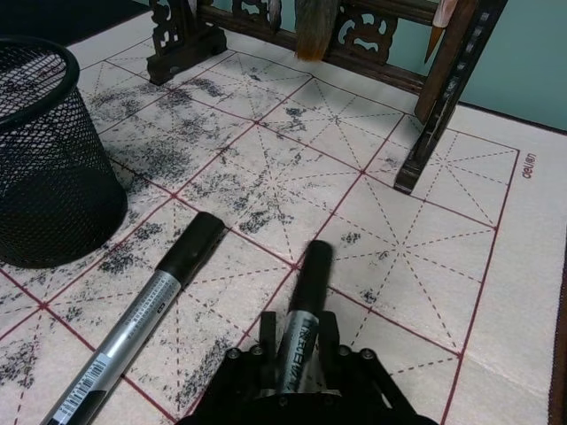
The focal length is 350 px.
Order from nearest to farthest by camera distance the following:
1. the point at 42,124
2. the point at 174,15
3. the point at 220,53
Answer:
the point at 42,124, the point at 174,15, the point at 220,53

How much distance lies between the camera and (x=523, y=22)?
28.4cm

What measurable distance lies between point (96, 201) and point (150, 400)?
113mm

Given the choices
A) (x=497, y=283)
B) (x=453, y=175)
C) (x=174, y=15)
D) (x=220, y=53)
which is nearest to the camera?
(x=497, y=283)

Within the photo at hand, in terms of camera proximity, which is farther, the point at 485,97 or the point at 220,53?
the point at 220,53

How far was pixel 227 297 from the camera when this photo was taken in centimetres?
19.9

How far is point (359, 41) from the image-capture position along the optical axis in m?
0.26

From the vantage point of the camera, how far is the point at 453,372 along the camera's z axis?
17.4cm

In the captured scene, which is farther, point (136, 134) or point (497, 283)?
point (136, 134)

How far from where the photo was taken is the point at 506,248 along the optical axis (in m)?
0.22

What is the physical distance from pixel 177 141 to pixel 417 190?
192 mm

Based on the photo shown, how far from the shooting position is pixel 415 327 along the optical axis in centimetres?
19.0

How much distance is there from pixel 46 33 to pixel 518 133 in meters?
0.51

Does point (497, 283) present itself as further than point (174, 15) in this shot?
No

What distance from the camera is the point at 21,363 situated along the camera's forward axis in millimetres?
170

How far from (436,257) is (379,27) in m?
0.17

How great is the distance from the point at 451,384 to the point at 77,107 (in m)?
0.23

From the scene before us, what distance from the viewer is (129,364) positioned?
0.567ft

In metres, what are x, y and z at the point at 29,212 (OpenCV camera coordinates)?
(-0.127, 0.000, 0.174)

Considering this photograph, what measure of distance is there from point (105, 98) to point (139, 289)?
20.9 centimetres

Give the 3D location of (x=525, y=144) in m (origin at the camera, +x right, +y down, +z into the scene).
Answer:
(0.209, -0.058, 0.296)

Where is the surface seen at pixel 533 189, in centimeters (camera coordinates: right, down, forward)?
(18.9, -1.7, 26.0)

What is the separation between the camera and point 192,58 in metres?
0.36
